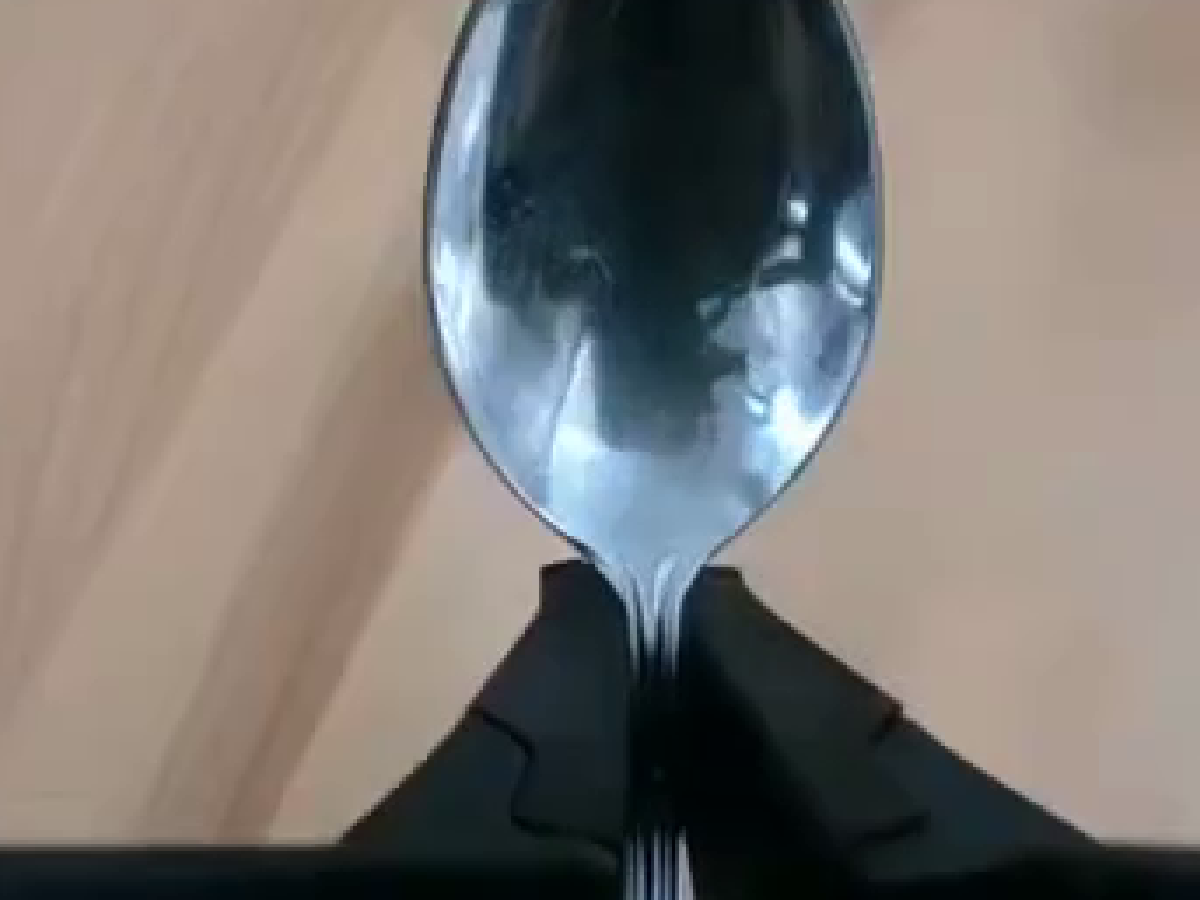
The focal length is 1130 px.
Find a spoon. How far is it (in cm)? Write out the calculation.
Location: (652, 257)
Opposite edges: (470, 428), (827, 428)
Apparent size = 827 - 470 = 357 px
Real size: about 3.3 cm
Distance from the camera = focal length * real size / apparent size = 1130 * 3.3 / 357 = 10.4 cm
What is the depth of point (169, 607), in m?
0.182
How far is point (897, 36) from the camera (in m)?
0.234
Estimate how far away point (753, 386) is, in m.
0.103
